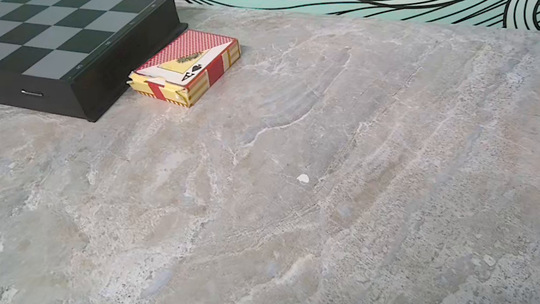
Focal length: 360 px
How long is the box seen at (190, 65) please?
About 97mm

